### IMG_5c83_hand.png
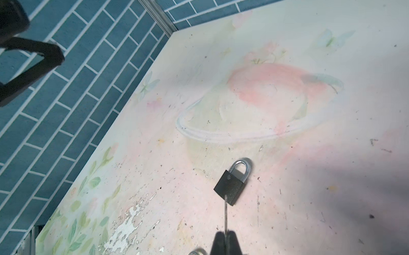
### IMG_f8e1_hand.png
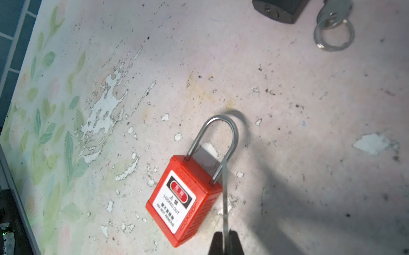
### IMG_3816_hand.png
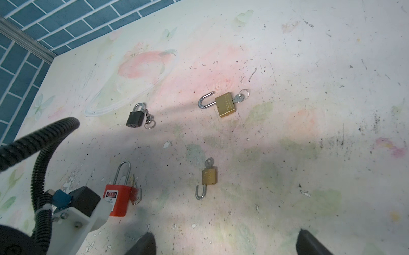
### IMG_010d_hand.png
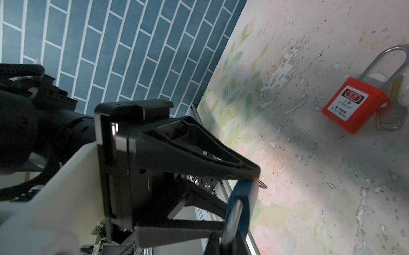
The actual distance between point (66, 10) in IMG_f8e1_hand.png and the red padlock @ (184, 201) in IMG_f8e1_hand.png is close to 14.4 inches.
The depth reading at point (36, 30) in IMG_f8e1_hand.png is 15.3 inches.
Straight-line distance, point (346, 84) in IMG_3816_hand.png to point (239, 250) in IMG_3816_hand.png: 9.7 inches.
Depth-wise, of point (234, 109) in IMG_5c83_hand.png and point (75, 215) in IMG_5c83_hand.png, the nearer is point (234, 109) in IMG_5c83_hand.png.
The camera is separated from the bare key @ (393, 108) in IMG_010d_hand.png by 5.9 inches.
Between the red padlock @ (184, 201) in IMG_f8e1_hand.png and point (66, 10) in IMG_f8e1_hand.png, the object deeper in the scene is point (66, 10) in IMG_f8e1_hand.png.
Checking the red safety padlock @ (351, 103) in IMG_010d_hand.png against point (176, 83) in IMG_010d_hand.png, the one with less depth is the red safety padlock @ (351, 103) in IMG_010d_hand.png.
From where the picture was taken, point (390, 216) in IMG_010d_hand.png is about 5.0 inches away.
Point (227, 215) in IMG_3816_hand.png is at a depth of 8.5 inches.
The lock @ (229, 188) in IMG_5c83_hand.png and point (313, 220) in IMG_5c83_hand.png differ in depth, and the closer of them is point (313, 220) in IMG_5c83_hand.png.
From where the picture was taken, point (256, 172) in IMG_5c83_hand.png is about 7.8 inches away.
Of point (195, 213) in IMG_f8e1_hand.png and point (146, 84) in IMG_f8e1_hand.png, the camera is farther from point (146, 84) in IMG_f8e1_hand.png.
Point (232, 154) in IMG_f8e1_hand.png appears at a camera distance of 4.7 inches.
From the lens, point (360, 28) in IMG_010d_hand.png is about 8.1 inches away.
